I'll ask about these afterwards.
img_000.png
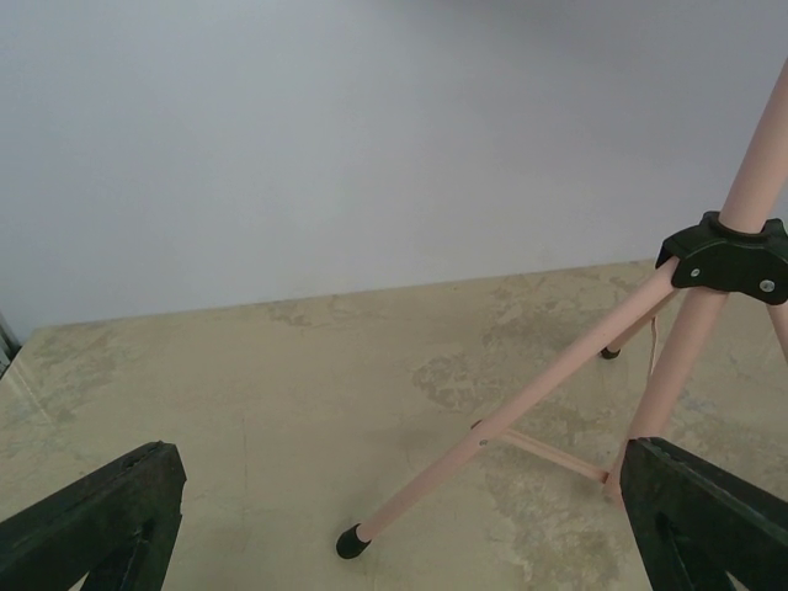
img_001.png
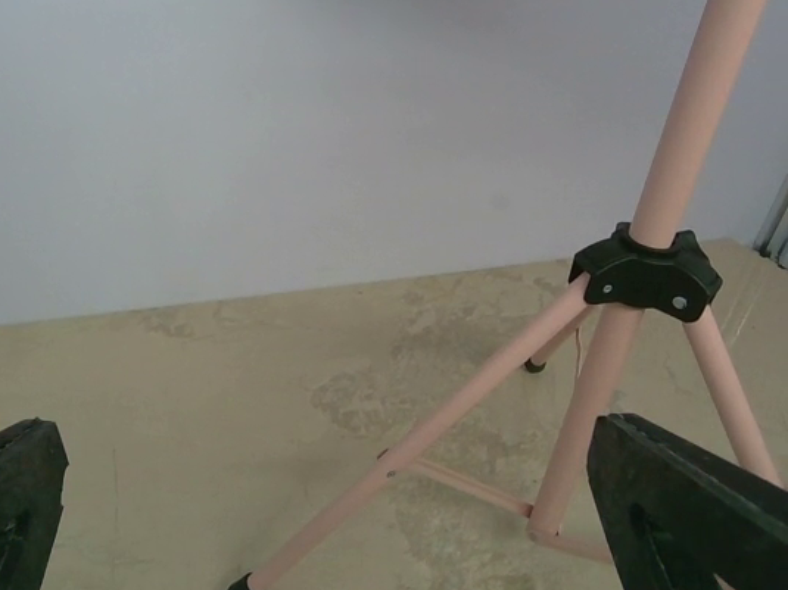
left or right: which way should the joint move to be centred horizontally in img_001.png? left
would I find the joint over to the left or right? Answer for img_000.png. right
